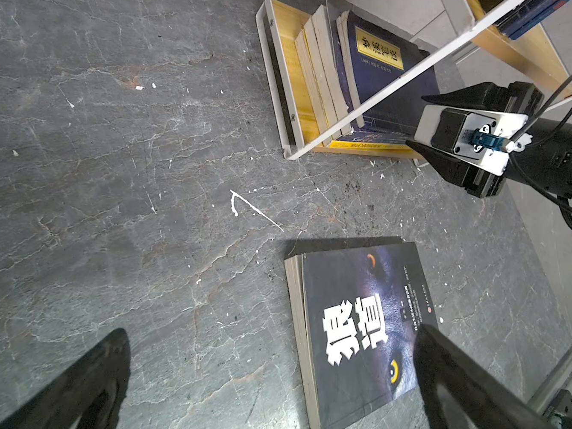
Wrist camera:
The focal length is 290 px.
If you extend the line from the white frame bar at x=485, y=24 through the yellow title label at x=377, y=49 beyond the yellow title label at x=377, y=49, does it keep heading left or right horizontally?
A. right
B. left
B
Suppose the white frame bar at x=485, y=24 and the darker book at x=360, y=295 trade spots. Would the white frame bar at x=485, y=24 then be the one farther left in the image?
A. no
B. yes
B
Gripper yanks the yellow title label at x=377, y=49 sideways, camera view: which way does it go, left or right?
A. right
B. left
B
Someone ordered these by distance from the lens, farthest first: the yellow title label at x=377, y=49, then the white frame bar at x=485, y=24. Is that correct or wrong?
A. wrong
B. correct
B
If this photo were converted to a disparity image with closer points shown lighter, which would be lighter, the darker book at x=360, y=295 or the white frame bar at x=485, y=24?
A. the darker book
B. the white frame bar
B
